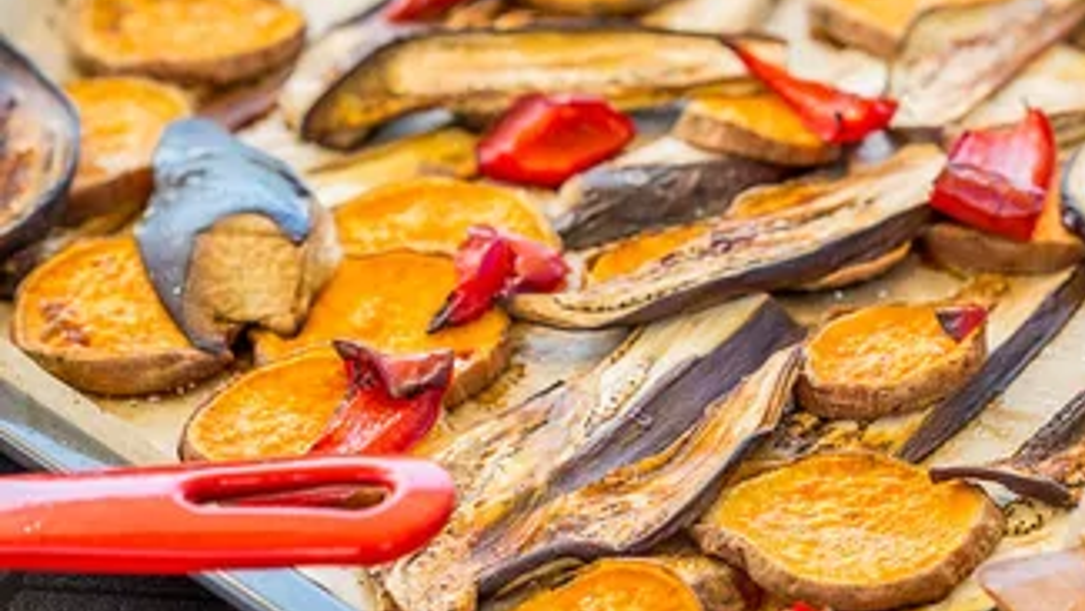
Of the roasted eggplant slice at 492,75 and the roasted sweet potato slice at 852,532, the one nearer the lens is the roasted sweet potato slice.
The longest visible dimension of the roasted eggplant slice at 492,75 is 11.0 cm.
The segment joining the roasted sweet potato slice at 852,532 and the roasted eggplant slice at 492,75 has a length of 21.4 cm.
